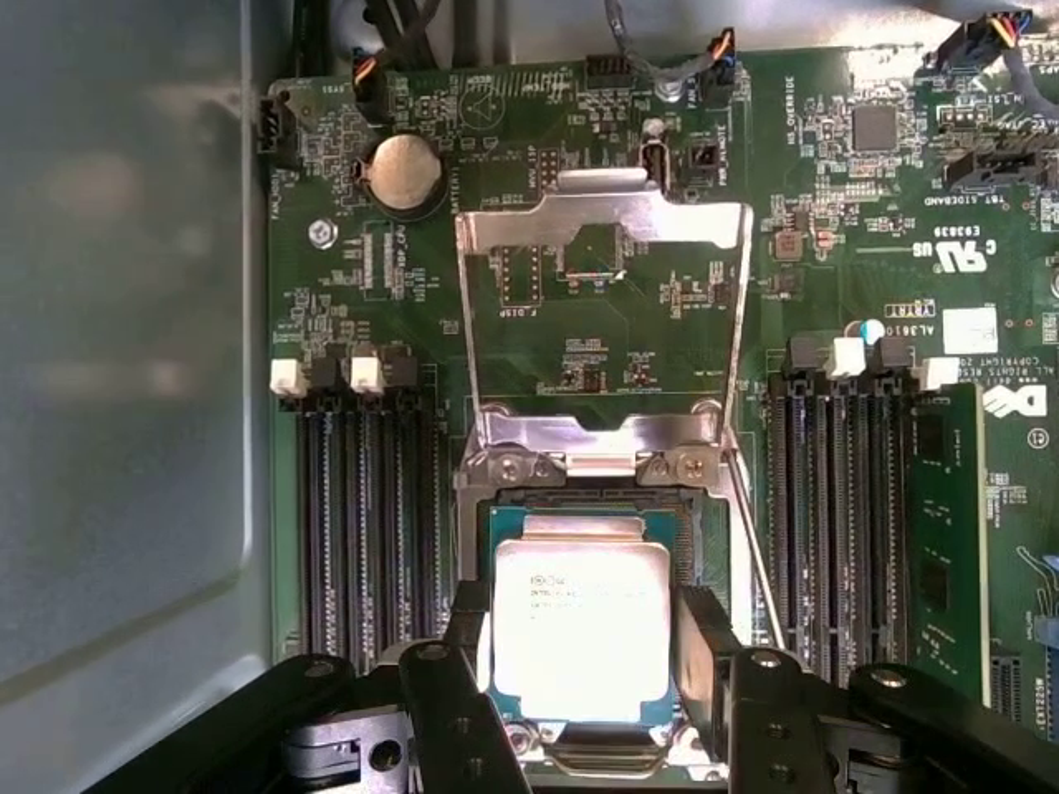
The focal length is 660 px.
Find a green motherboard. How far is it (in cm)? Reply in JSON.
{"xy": [836, 141], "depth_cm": 16.8}
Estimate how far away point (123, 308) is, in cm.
12.6
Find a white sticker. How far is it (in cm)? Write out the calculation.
Pixel: (968, 330)
Endpoints: (943, 332), (996, 329)
Size in the image = sqrt((996 - 943)^2 + (332 - 329)^2) = 53 px
True size: about 1.3 cm
Depth = focal length * true size / size in the image = 660 * 1.3 / 53 = 16.2 cm
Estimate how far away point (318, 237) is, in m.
0.176
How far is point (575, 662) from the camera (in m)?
0.151
